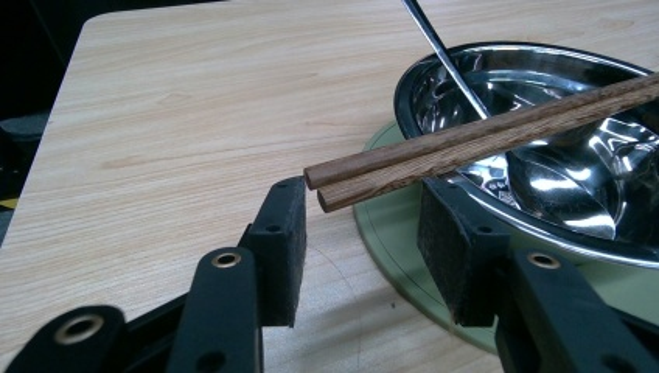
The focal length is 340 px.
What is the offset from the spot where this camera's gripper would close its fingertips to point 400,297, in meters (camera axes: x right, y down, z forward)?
(0.019, 0.037, 0.023)

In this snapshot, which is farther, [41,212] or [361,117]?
[361,117]

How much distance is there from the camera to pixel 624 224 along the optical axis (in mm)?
141

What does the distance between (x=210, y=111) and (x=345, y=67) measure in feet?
0.358

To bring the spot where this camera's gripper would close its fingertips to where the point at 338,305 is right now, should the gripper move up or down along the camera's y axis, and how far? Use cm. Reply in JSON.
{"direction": "down", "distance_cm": 3.9}

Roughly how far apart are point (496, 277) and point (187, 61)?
26.8 cm

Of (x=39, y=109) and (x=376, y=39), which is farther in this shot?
(x=39, y=109)

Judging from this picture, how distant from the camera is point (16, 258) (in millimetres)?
144

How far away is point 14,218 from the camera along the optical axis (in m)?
0.159

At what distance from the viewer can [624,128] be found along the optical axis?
6.15 inches

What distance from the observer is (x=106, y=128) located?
206 mm

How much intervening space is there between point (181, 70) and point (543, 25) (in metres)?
0.335

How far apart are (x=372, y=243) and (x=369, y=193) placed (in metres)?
0.059

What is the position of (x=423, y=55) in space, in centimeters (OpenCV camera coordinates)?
(7.8, -11.0, 28.0)

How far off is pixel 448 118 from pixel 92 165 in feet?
0.629

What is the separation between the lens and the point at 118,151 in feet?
0.630

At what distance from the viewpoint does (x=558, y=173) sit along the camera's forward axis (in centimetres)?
16.0

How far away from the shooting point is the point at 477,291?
0.074 metres

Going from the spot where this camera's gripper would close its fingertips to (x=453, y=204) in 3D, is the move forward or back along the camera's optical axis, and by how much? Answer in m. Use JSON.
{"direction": "back", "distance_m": 0.031}

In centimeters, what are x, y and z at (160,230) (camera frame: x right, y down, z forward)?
(-7.8, 2.0, 15.6)

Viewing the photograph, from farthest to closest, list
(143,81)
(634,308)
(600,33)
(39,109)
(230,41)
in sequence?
(39,109) > (600,33) > (230,41) > (143,81) > (634,308)

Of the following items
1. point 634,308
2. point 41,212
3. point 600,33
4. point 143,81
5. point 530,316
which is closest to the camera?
point 530,316

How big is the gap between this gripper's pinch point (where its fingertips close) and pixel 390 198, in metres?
0.056

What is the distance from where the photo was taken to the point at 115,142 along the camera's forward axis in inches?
7.77

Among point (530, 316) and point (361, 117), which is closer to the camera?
point (530, 316)

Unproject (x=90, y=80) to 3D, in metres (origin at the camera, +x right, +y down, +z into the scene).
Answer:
(-0.173, -0.078, 0.243)

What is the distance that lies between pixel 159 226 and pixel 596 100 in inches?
7.43
